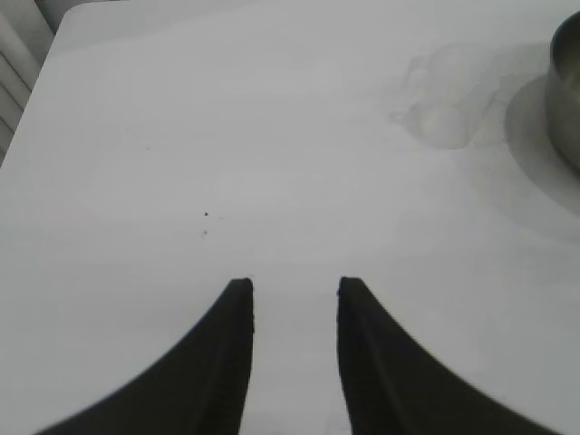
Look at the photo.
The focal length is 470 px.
What is the distance between the camera and the point @ (449,99)? No need to be exact. Answer in a sentence.

The photo places the point @ (449,99) at a depth of 19 inches.

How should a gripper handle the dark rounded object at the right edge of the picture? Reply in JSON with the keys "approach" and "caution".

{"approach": "Move the camera right to see the whole object first, then close the fingers gently on its side or rim.", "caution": "Most of it is out of view, so check its shape and whether it holds anything before lifting or tilting it."}

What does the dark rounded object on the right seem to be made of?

Possibly metal or glazed ceramic

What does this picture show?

Two dark gripper fingers point over a mostly empty white tabletop with a few small dark specks, and a dark rounded object is partly in view at the right edge.

Find the real distance, not the image one, between the point @ (449,99) and pixel (116,108). No need to be exact. Answer in a sentence.

A string stretched from the point @ (449,99) to pixel (116,108) would measure 14 inches.

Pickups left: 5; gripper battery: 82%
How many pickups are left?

5 pickups

how far is it pixel (171,174) to pixel (72,301)
No need to be exact. Tell me briefly.

Straight-line distance, pixel (171,174) to pixel (72,301): 6 inches.

From the camera, how far is pixel (171,174)? No need to be exact. Answer in a sentence.

Pixel (171,174) appears at a camera distance of 18 inches.

